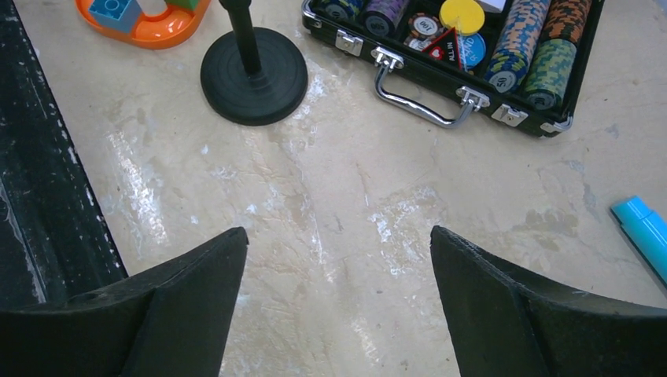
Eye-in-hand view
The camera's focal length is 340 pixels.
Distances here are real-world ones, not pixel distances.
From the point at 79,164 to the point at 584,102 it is 542 millimetres.
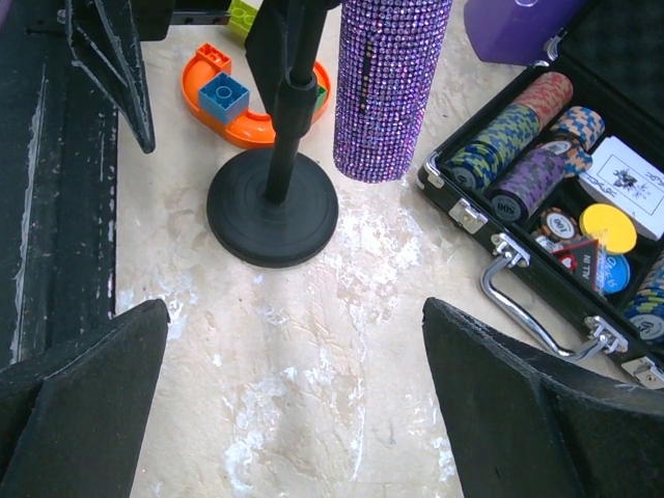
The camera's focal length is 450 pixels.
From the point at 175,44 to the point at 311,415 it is 369 millimetres.
